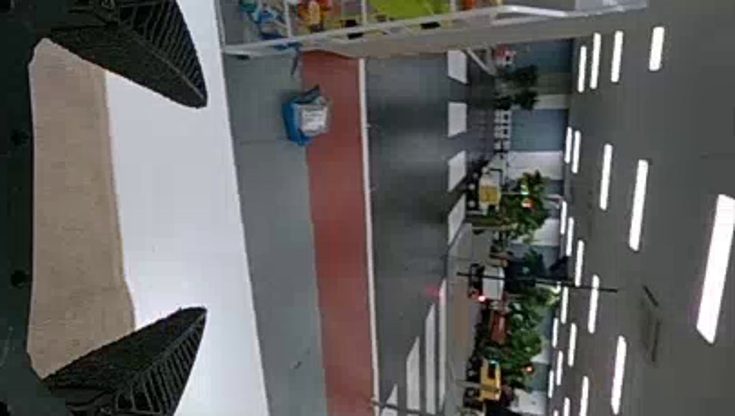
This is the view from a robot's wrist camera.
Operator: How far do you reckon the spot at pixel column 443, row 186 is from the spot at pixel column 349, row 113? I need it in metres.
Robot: 3.60
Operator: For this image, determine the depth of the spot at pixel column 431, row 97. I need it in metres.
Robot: 5.11
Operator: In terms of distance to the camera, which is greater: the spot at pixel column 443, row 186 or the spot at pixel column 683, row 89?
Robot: spot at pixel column 443, row 186
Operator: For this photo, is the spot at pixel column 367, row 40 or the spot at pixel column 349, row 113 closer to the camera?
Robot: spot at pixel column 367, row 40
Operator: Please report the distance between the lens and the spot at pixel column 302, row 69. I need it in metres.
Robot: 2.15
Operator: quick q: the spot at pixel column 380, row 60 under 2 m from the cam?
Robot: No
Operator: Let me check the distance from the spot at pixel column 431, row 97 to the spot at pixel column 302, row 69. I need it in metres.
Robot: 3.26
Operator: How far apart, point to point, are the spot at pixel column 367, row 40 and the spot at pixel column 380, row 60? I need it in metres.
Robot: 1.17
